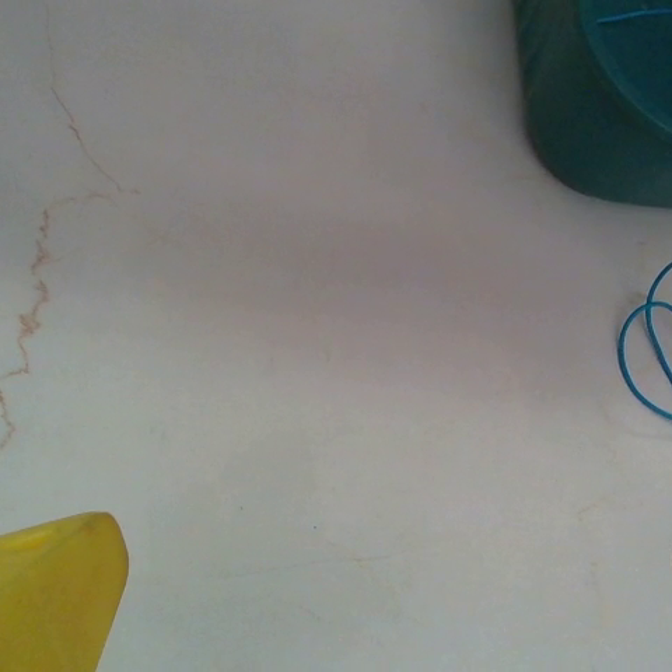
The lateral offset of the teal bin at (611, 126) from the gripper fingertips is 73 mm right.
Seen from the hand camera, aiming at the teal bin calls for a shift up.
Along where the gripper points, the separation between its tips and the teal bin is 131 mm.
